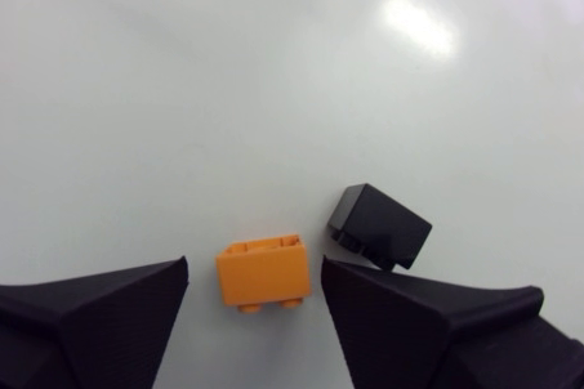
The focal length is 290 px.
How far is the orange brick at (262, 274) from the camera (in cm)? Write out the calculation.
Physical span ~ 3.2 cm
Edge pixels: (218, 281), (308, 267)
Span in the image = sqrt((308 - 218)**2 + (281 - 267)**2) = 91 px
Depth = focal length * physical span / span in the image = 290 * 3.2 / 91 = 10.2 cm
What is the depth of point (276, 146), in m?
0.131
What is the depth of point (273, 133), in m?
0.131
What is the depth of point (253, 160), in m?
0.132
